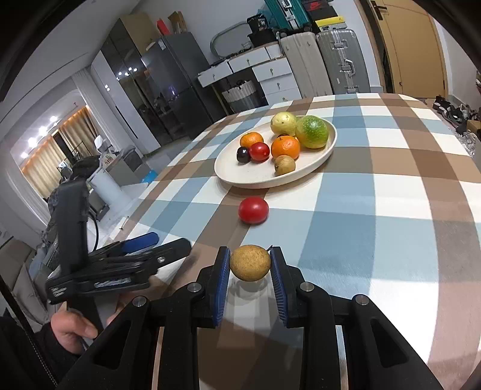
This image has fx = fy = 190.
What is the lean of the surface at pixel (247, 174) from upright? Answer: about 88°
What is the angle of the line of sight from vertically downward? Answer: about 55°
